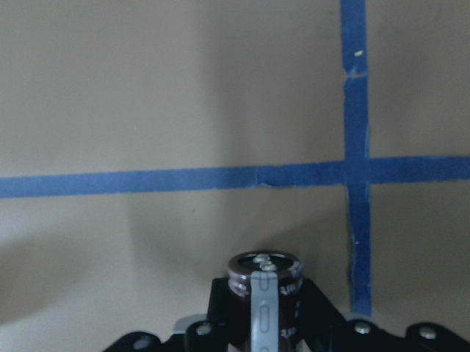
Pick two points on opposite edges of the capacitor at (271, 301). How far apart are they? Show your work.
Actual size ≈ 2.7 cm
Edge pixels: (230, 301), (299, 301)
Apparent size = 299 - 230 = 69 px
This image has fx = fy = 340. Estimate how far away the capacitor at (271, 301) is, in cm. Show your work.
Distance = focal length · actual size / apparent size = 340 · 2.7 / 69 = 13.3 cm
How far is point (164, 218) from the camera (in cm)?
15.4
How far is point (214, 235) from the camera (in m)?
0.152
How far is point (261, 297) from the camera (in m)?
0.125
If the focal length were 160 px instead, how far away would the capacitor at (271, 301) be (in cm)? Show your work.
Distance = focal length · actual size / apparent size = 160 · 2.7 / 69 = 6.3 cm
